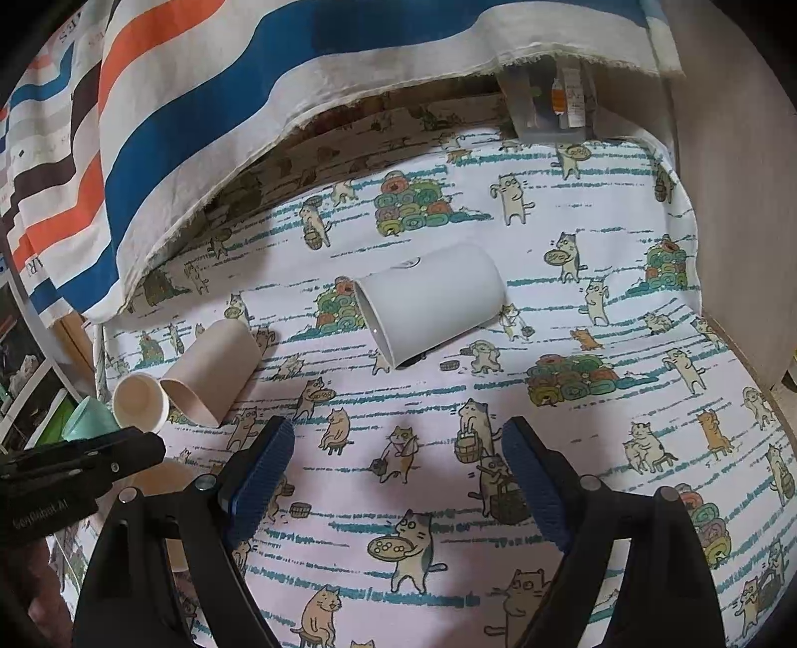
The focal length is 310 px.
(1) For a two-finger grasp, how wide is the white cup at pixel (416, 304)? Don't use digits.
Solution: three inches
(2) What distance is the white cup at pixel (416, 304) from the camera at? Don't use digits.
Solution: nine inches
(3) How far is it from the white cup at pixel (416, 304) over to the beige square cup at pixel (203, 383)? Don't use digits.
Solution: eight inches
